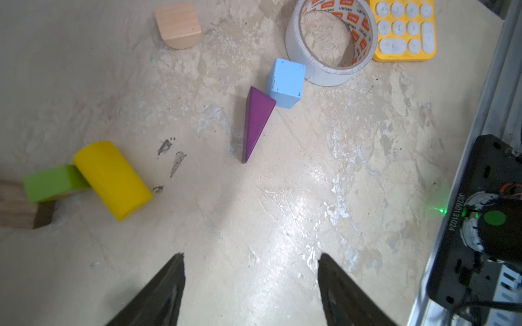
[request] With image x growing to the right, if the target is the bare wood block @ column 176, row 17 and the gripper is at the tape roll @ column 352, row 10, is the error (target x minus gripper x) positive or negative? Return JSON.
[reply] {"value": "negative"}
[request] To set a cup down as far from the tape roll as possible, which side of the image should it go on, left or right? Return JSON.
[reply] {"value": "left"}
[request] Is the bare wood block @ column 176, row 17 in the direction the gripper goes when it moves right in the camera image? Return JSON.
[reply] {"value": "no"}
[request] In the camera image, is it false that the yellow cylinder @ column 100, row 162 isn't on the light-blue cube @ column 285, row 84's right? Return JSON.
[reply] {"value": "no"}
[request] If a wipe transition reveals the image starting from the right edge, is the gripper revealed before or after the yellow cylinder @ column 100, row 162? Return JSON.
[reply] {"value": "before"}
